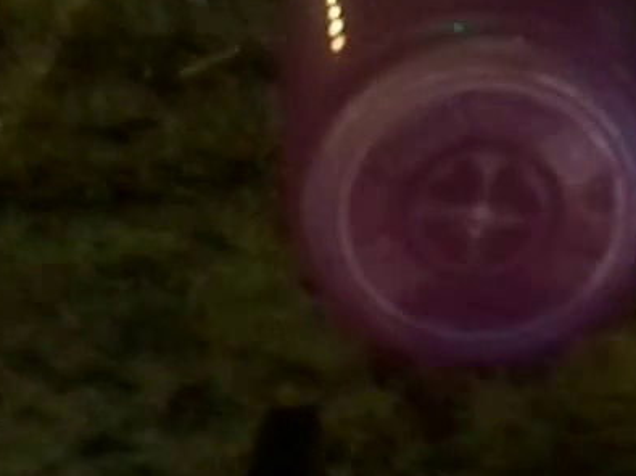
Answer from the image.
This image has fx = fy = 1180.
Report the depth value at the surface at <565, 460>. Measure in cm.

The depth is 29.3 cm.

Report the depth value at the counter @ <65, 233>. Measure in cm.

The depth is 27.6 cm.

Report the depth value at the surface at <0, 100>. Measure in cm.

The depth is 26.5 cm.

Report the depth value at the surface at <173, 106>. Measure in cm.

The depth is 25.9 cm.

Report the depth value at the surface at <356, 423>. Measure in cm.

The depth is 29.2 cm.

Report the depth value at the surface at <190, 463>. Measure in cm.

The depth is 30.2 cm.

